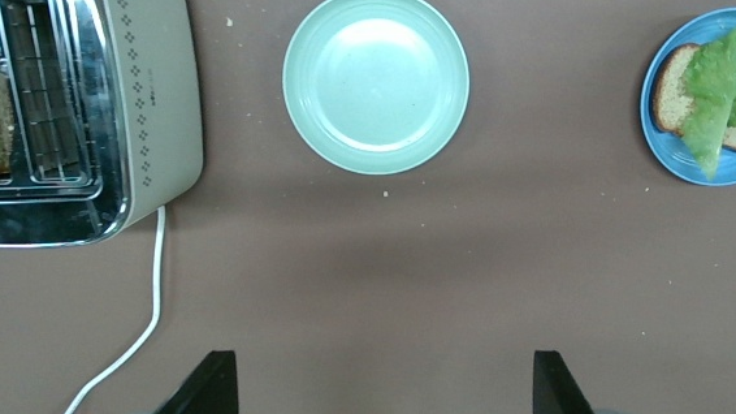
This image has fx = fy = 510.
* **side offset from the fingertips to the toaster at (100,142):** 23.2 centimetres to the left.
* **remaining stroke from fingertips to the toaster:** 22.3 centimetres.
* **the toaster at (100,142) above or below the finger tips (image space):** Above.
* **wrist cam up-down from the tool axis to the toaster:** 6.5 centimetres up.
